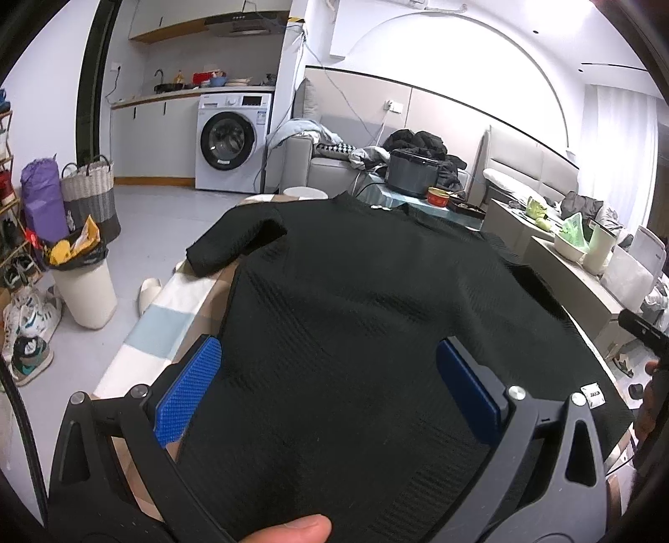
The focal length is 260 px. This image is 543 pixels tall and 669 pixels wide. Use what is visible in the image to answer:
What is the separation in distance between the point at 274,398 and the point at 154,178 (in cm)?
301.1

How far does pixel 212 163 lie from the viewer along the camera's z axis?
2105 mm

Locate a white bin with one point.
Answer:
[86, 288]

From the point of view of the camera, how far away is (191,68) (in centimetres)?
204.3

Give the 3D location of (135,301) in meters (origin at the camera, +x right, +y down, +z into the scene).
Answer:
(-0.862, 0.162, 0.927)

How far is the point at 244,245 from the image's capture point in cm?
38.1

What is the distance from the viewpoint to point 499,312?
317 mm

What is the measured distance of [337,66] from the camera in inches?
82.67

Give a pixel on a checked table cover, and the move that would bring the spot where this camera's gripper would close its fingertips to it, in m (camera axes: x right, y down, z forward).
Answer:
(159, 334), offset (-0.183, 0.041, 0.104)

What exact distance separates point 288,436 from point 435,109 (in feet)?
9.840

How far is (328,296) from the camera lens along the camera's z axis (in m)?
0.301

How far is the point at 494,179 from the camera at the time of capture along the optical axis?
91.00 inches

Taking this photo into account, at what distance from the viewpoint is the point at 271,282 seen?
0.299 m

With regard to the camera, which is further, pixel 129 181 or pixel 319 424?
pixel 129 181

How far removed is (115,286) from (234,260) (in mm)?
1084

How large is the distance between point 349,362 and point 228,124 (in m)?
2.378

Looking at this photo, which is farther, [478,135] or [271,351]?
[478,135]

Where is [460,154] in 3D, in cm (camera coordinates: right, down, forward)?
(152.3, -125.8, 244.0)

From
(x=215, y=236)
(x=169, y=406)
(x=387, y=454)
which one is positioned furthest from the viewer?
(x=215, y=236)
